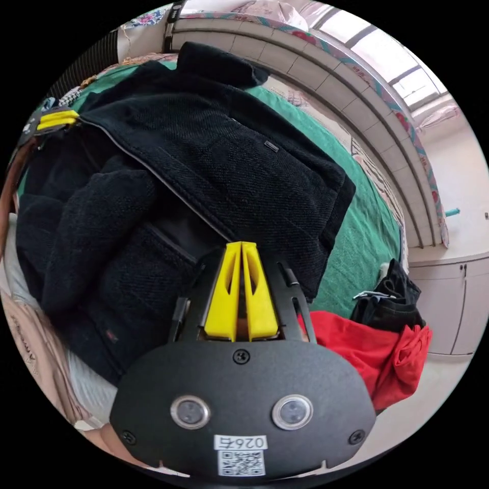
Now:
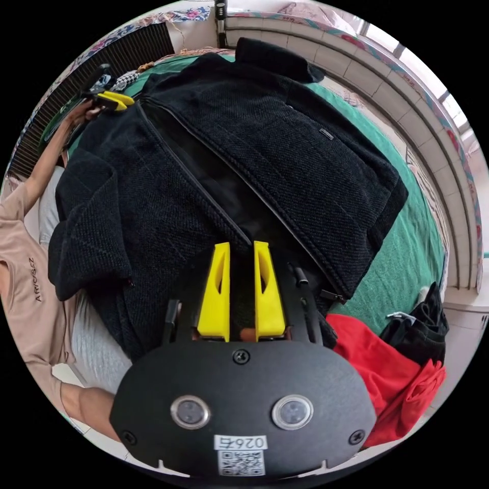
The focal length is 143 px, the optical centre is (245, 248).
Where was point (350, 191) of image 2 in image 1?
[298, 203]
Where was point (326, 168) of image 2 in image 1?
[274, 185]
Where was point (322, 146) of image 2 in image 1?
[268, 161]
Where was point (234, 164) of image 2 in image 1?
[183, 198]
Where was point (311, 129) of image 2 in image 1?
[256, 143]
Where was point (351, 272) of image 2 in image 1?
[310, 276]
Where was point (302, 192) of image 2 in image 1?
[253, 215]
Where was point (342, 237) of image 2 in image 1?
[295, 249]
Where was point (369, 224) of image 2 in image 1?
[319, 230]
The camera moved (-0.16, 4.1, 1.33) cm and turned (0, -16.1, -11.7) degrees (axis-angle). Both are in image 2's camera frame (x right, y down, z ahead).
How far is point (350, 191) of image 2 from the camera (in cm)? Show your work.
Match in image 1: (298, 203)
Lens distortion: too large to triangulate
Depth by eye ~ 18.8 cm
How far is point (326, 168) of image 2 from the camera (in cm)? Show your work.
Match in image 1: (274, 185)
Lens distortion: too large to triangulate
Depth by eye ~ 19.4 cm
